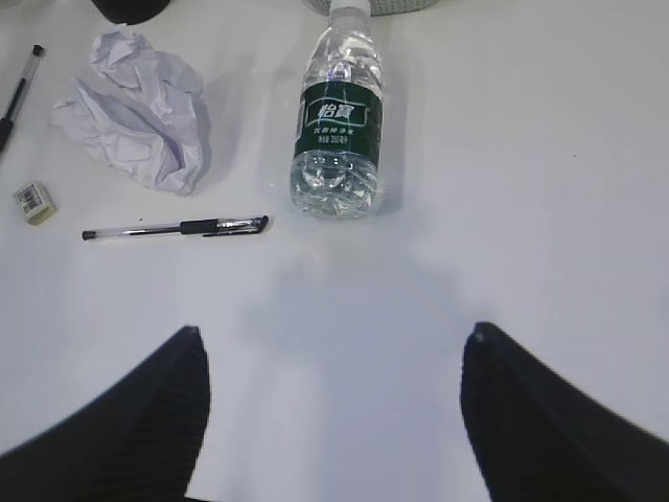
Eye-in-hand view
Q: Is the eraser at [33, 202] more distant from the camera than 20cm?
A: Yes
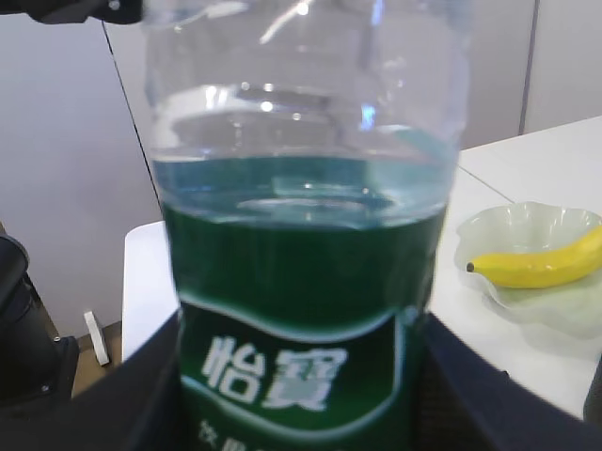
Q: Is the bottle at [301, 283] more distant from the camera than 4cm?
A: Yes
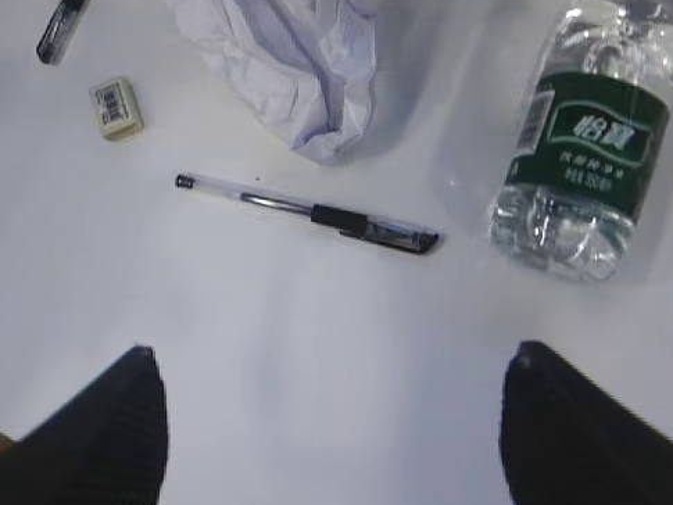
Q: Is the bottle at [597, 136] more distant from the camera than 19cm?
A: Yes
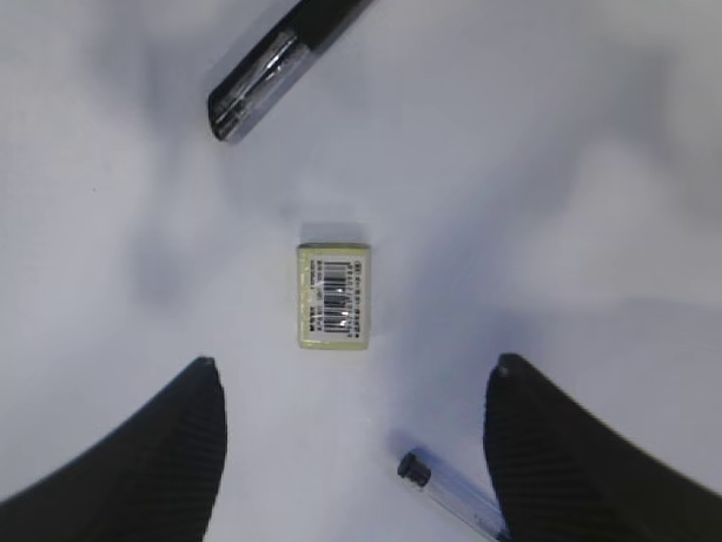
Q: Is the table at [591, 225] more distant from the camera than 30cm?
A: No
